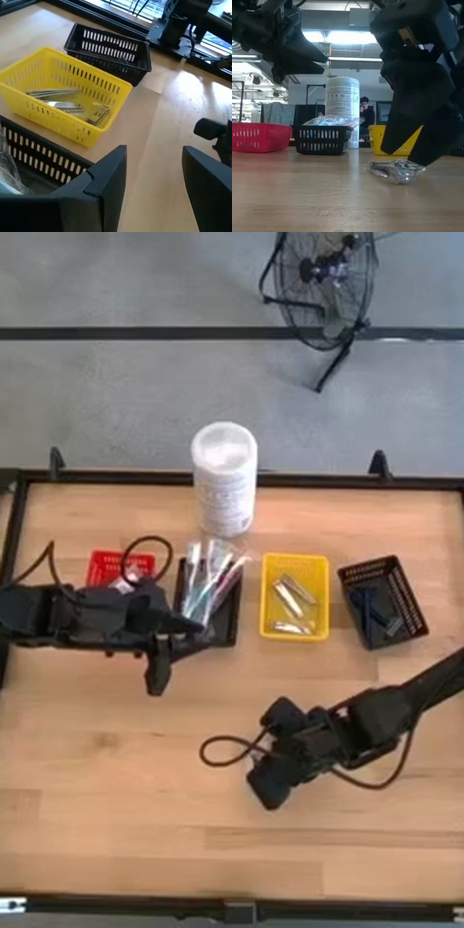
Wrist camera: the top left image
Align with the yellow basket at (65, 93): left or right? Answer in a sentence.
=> In the photo, the yellow basket at (65, 93) is found to the left of the gripper.
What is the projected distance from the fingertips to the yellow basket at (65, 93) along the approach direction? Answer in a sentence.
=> The approach depth from the fingertips to the yellow basket at (65, 93) is about 22.3 centimetres.
